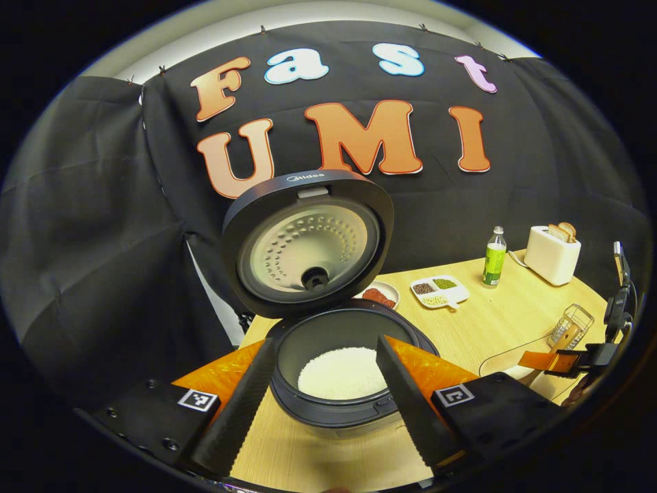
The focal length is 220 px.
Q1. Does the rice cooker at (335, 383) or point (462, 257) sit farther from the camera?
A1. point (462, 257)

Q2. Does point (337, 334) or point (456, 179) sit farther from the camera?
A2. point (456, 179)

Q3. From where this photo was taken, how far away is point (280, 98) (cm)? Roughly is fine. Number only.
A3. 58

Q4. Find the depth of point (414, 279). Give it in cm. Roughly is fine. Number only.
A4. 71

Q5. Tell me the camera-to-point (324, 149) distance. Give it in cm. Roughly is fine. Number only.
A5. 65

